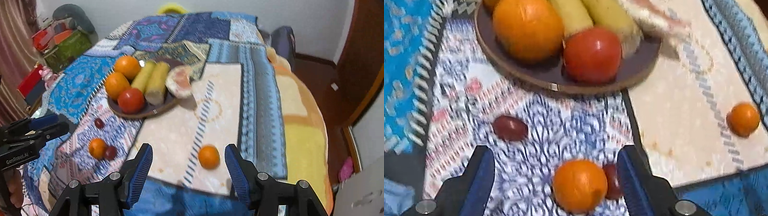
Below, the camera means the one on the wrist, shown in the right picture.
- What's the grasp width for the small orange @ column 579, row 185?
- Something like 1.4 inches.
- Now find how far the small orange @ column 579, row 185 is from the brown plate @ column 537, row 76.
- Approximately 4.0 inches.
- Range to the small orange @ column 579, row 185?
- That's 6.7 inches.
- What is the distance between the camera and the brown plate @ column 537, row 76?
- Around 9.4 inches.
